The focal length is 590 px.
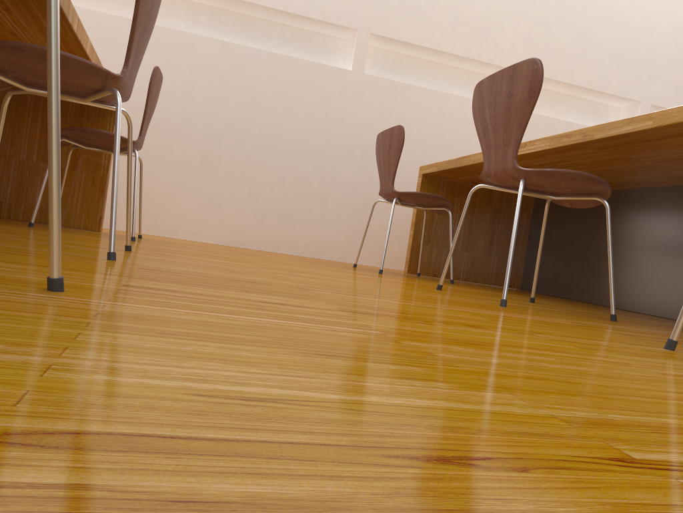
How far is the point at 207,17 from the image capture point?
12.2 ft

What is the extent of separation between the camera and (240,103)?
3573 mm

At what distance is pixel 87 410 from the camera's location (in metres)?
0.28

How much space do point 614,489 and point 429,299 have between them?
1.16 metres

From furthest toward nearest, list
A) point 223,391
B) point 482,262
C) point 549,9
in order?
1. point 549,9
2. point 482,262
3. point 223,391

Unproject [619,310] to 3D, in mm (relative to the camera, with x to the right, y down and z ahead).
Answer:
(1225, 236, 2601)

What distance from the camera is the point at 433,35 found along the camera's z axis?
388cm

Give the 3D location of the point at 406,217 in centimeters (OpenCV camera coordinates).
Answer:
(43, -26, 390)

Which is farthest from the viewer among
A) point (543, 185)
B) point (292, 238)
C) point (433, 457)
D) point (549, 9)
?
point (549, 9)

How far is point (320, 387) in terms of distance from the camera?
397mm

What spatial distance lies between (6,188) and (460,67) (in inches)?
118

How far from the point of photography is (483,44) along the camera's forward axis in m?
3.97

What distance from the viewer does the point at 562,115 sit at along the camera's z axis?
14.5ft

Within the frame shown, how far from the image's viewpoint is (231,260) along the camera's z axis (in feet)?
6.16

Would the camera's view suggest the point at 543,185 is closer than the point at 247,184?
Yes

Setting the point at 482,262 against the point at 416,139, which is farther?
the point at 416,139

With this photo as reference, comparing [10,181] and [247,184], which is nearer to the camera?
[10,181]

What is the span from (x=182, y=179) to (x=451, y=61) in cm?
199

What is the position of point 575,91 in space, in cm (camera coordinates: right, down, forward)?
(171, -120, 431)

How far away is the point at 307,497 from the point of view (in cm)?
22

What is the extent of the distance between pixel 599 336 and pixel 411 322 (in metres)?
0.46

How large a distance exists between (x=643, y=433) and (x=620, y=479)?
0.12 m

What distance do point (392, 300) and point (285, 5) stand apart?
291cm
